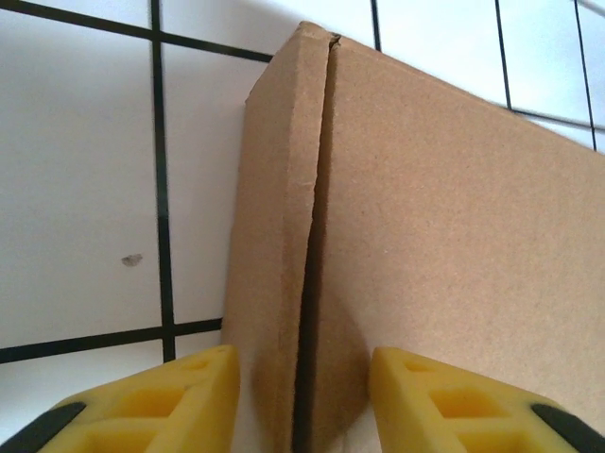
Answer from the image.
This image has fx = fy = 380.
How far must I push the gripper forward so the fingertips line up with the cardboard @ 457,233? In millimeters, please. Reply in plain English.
In the gripper's forward direction, the gap from the tips to the cardboard @ 457,233 measures 31 mm.
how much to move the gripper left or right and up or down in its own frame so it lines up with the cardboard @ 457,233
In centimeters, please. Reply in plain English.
The alignment correction needed for the cardboard @ 457,233 in the end effector's frame is 4.5 cm right and 2.1 cm up.
